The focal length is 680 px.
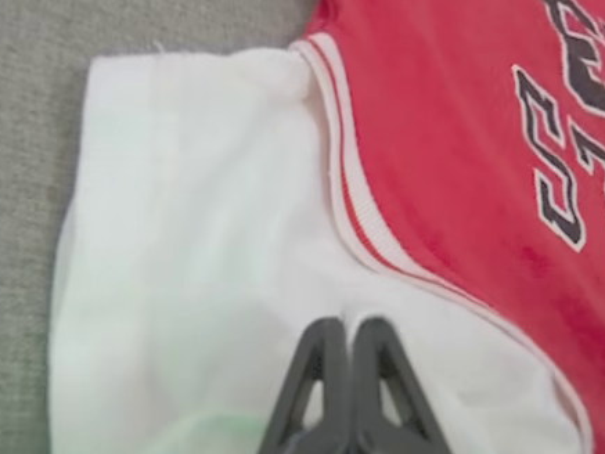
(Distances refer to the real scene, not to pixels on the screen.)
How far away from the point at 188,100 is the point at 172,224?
0.095 feet

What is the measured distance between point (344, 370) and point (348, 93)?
0.324 ft

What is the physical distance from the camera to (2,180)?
12.8cm

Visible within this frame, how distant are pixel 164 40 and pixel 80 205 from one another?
0.051 meters

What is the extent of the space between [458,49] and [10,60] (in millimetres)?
134

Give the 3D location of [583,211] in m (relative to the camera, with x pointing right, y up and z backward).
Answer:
(0.095, 0.005, -0.224)

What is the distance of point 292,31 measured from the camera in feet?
0.613

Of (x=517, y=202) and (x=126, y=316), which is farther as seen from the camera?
(x=517, y=202)

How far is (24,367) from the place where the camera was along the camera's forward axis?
118 millimetres

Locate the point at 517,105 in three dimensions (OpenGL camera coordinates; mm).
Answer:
(72, 41, -224)

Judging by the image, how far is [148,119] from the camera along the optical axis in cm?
13.7

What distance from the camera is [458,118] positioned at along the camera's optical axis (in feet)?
0.645

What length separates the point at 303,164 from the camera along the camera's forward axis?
0.152 metres

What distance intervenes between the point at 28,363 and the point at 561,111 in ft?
0.656

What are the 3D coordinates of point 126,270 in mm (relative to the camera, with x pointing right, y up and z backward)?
(-31, -8, -123)

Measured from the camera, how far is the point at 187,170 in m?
0.135

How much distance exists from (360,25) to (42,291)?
4.48 inches

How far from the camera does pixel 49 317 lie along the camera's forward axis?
0.123 metres

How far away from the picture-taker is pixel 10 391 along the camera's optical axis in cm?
11.5
